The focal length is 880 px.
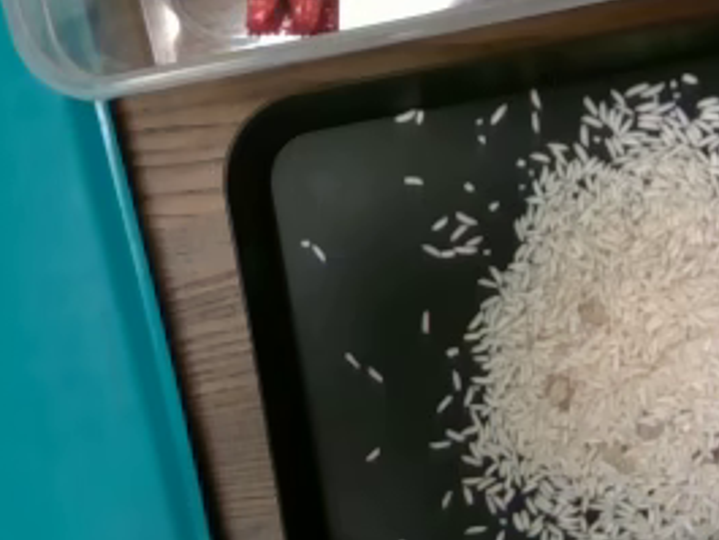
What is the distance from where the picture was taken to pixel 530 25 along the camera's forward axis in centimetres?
28.6

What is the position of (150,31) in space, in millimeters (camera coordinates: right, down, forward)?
(-70, -80, 288)

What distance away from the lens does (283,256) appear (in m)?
0.296

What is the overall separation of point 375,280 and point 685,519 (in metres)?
0.124

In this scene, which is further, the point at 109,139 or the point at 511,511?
the point at 511,511

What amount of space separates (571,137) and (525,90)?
2.0 centimetres

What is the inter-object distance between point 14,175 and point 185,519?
0.136 metres

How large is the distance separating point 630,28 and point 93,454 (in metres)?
0.221

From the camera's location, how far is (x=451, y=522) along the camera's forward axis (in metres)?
0.306

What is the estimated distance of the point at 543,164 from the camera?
29.4 centimetres

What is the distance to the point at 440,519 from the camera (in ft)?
1.005

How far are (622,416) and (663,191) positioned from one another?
72 mm

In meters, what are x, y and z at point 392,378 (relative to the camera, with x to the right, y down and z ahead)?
(0.009, 0.036, 0.301)

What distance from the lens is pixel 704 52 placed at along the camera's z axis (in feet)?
0.952

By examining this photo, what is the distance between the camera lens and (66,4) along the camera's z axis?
234 millimetres

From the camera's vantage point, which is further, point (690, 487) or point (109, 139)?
point (690, 487)

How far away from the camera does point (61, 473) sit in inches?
11.94

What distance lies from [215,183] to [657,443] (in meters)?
0.164

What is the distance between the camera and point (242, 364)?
0.989ft

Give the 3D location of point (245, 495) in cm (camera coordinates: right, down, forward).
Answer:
(-4.0, 7.9, 30.6)

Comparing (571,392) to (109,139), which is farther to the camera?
(571,392)
